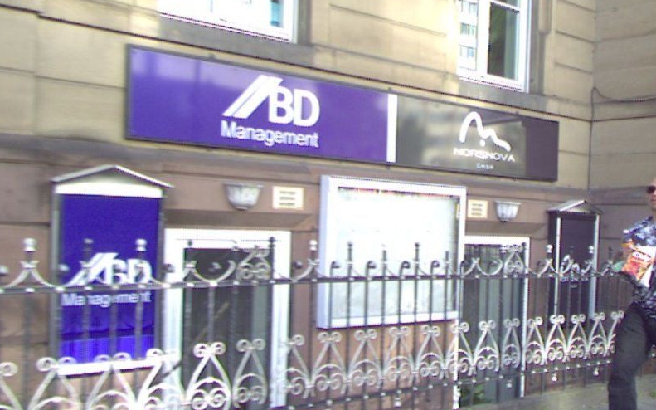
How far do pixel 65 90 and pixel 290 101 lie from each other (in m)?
1.59

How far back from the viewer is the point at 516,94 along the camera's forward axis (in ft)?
24.4

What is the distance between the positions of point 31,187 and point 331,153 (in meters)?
2.25

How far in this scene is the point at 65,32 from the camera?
4940mm

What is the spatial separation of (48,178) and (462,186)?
3.41 m

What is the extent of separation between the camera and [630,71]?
7.96 metres

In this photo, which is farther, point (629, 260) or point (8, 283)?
point (629, 260)

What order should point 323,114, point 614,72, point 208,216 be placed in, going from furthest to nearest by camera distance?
point 614,72 > point 323,114 > point 208,216

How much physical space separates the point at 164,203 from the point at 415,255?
1.70 metres

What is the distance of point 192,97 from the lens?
5408 millimetres

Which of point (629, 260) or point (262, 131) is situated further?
point (262, 131)

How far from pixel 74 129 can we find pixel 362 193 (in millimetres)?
2171

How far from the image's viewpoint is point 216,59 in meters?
5.51

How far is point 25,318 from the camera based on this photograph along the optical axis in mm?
4490

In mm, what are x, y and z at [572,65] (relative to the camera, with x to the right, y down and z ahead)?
(2397, -1307, 8005)

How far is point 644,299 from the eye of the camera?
529 centimetres

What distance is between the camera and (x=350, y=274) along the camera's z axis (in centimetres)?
508

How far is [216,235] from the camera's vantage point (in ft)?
18.4

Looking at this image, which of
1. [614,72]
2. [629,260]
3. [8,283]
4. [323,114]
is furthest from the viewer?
[614,72]

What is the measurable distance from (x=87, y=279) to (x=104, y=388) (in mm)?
8660

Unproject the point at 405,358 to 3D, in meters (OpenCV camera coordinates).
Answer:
(0.62, 1.17, 6.48)

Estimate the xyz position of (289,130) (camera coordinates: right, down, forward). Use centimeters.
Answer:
(-26, -50, 587)

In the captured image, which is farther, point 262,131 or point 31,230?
point 262,131
